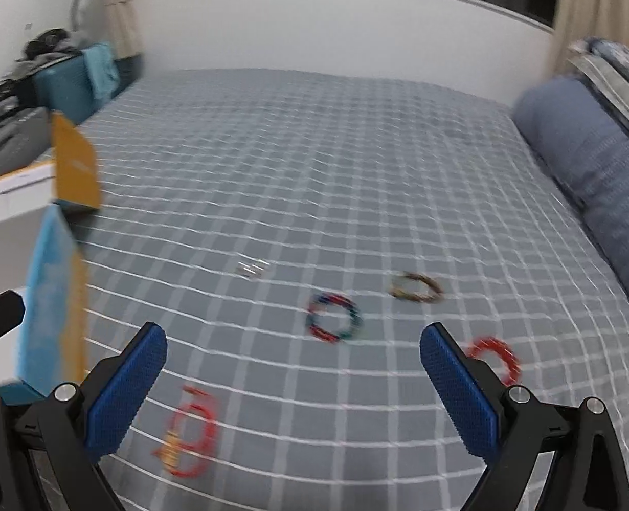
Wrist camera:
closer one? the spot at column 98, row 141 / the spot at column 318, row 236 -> The spot at column 318, row 236.
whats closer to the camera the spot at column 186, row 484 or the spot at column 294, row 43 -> The spot at column 186, row 484.
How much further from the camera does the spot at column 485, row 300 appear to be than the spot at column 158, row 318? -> 0.049m.
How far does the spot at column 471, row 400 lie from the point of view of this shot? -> 0.072m.
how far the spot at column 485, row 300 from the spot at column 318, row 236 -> 0.250m.
